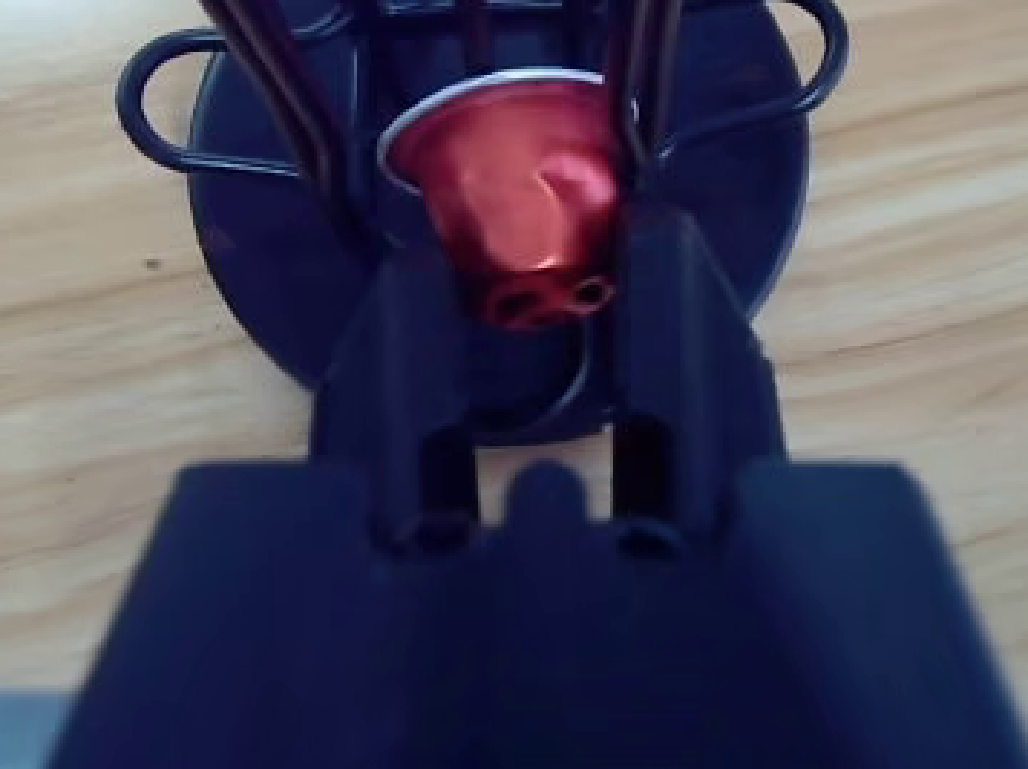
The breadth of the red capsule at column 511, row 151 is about twenty-two millimetres.
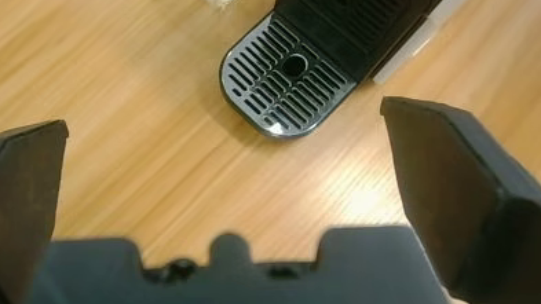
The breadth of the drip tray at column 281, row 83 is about eighty-one millimetres.
